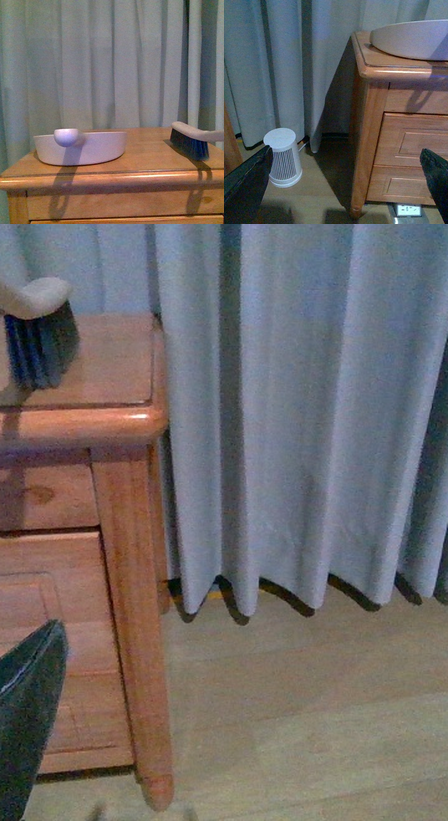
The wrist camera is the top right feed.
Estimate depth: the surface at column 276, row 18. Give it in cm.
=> Roughly 55.0 centimetres
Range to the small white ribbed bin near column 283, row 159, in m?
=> Roughly 0.652 metres
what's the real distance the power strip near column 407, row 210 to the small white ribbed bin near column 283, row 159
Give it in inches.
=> Roughly 17.4 inches
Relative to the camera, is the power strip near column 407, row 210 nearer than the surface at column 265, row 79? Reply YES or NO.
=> YES
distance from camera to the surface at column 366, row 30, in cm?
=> Roughly 63.9 centimetres
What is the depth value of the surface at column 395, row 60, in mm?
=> Roughly 345 millimetres
